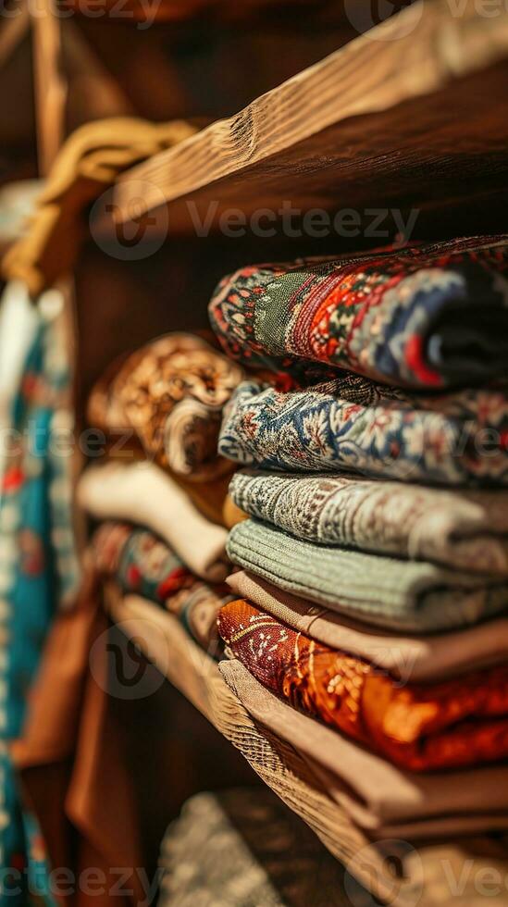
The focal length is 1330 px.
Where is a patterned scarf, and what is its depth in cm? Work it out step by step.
Pixel: (169, 403)
Opposite edges: (116, 363), (229, 465)
Size in pixels = √((229 − 116)² + (465 − 363)²) = 152 px
Actual size ≈ 15.0 cm
Distance from the camera = focal length × actual size ÷ size in pixels = 1330 × 15.0 ÷ 152 = 131.2 cm
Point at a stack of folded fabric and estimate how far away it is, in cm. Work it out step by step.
Pixel: (164, 478)
Opposite edges: (158, 339), (200, 644)
Size in pixels = √((200 − 158)² + (644 − 339)²) = 308 px
Actual size ≈ 30.5 cm
Distance from the camera = focal length × actual size ÷ size in pixels = 1330 × 30.5 ÷ 308 = 131.7 cm
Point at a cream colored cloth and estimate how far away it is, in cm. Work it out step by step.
Pixel: (156, 513)
Opposite edges: (88, 468), (227, 563)
Size in pixels = √((227 − 88)² + (563 − 468)²) = 168 px
Actual size ≈ 16.8 cm
Distance from the camera = focal length × actual size ÷ size in pixels = 1330 × 16.8 ÷ 168 = 133.0 cm
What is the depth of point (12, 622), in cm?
152.3
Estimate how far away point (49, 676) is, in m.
1.485
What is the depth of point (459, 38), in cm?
80.4
